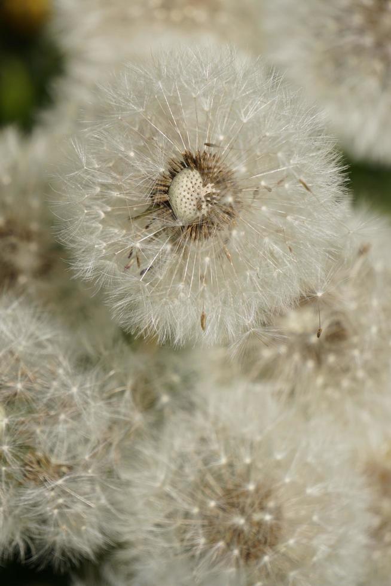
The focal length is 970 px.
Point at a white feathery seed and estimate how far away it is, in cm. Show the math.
Location: (202, 198)
Edges: (199, 50), (204, 342)
Apparent span = √((204 - 199)² + (342 - 50)²) = 292 px
Real span ≈ 4.4 cm
Depth = focal length · real span / apparent span = 970 · 4.4 / 292 = 14.6 cm
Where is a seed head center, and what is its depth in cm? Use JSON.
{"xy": [190, 195], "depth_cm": 14.1}
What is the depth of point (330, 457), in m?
0.164
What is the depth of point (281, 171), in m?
0.145
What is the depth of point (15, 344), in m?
0.155
